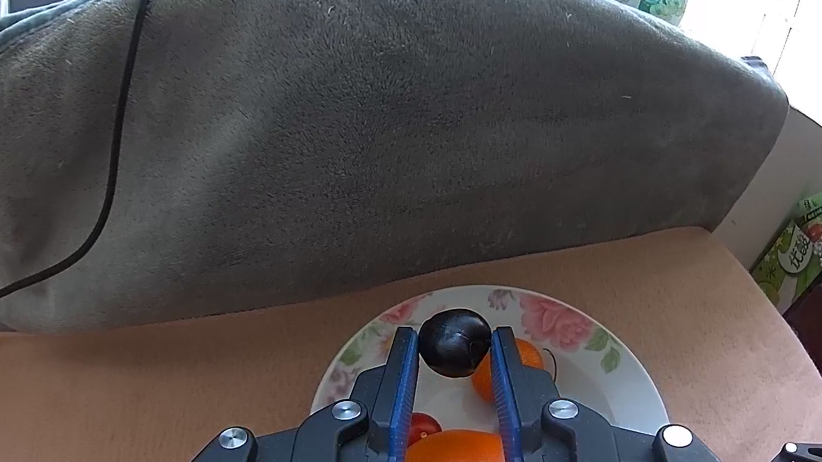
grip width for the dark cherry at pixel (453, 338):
0.02m
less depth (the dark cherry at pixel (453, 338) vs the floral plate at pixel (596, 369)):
the dark cherry
